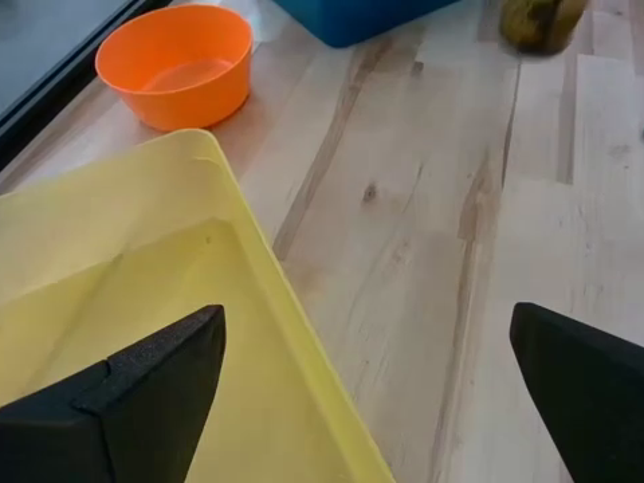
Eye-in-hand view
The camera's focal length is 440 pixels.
Operator: In a left-to-right mirrored copy of this picture, which half holds the part of the yellow container at pixel x=59, y=270: right or left? Answer in JSON.
Robot: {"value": "right"}
Operator: Would turning the camera to the right make the orange bowl at pixel x=175, y=55 drift toward the edge of the frame? Answer in JSON.
Robot: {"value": "yes"}
Operator: Would nudging the camera leftward bring the orange bowl at pixel x=175, y=55 closer to the middle of the view? Answer in JSON.
Robot: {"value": "yes"}
